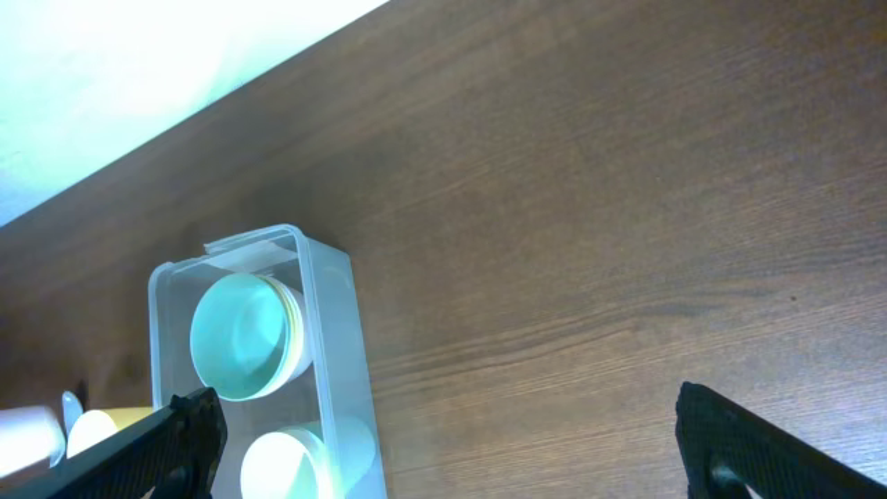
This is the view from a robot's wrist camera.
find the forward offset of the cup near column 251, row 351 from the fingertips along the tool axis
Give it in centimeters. around 31.2 cm
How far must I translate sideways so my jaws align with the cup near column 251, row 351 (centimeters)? left by 20.1 cm
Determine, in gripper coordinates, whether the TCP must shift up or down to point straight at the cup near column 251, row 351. down
